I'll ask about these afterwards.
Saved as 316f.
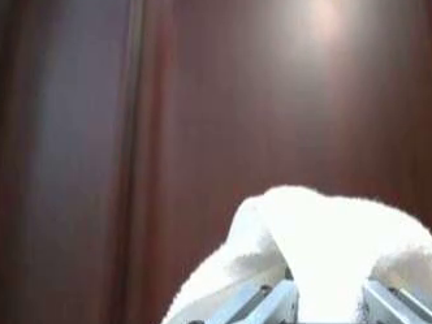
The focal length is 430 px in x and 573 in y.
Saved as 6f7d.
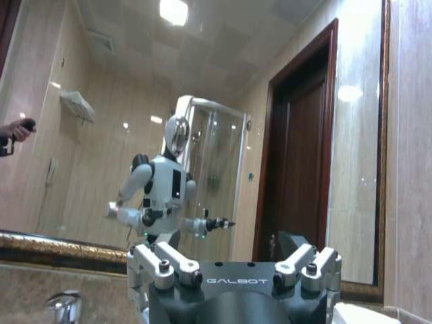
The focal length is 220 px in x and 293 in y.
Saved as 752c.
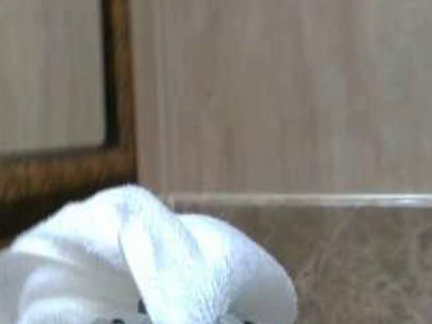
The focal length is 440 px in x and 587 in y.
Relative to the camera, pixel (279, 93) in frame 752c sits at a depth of 46.4 centimetres.
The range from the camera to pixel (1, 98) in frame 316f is 44.7 centimetres.
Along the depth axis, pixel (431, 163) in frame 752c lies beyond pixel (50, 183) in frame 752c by 10.7 centimetres.
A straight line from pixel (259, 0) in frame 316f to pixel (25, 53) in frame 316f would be 26.2 centimetres long.
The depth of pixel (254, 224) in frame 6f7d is 170.3 centimetres.
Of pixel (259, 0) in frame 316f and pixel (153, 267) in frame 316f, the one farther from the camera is pixel (259, 0) in frame 316f.
